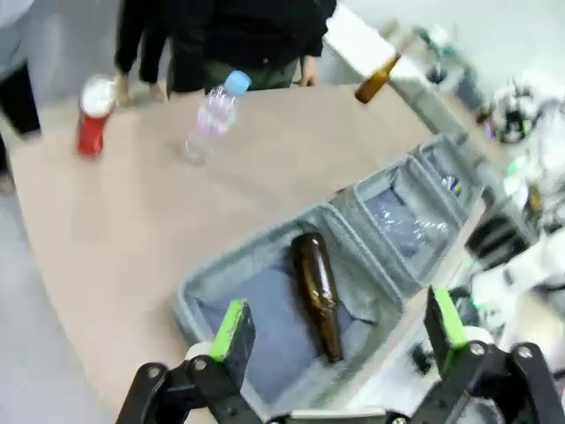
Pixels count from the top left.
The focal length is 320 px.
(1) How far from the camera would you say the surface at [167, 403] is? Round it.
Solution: roughly 3 inches
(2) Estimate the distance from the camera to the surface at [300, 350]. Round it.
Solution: roughly 17 inches
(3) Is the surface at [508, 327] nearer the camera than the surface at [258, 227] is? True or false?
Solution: false
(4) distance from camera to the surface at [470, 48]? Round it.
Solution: roughly 100 inches
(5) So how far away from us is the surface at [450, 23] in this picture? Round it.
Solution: roughly 97 inches
